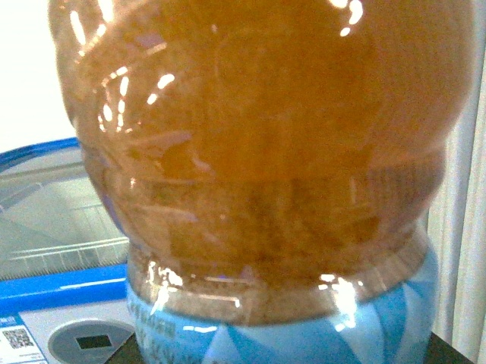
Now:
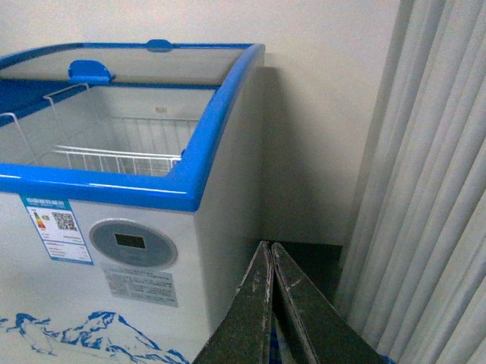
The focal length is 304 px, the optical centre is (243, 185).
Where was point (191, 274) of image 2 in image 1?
out of view
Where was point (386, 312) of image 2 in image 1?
out of view
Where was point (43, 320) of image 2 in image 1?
out of view
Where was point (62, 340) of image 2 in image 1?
out of view
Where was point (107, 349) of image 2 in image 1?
out of view
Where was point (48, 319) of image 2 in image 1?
out of view
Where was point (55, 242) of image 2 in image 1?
out of view
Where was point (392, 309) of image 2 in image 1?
out of view
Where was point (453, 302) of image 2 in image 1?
out of view
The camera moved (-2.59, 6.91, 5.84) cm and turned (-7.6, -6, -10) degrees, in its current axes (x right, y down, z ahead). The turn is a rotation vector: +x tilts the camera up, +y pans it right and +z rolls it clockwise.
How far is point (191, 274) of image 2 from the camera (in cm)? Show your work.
In image 1: out of view, so can't triangulate
Depth ≈ 36.1 cm
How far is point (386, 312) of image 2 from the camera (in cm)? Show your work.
In image 1: out of view, so can't triangulate
Depth ≈ 66.5 cm
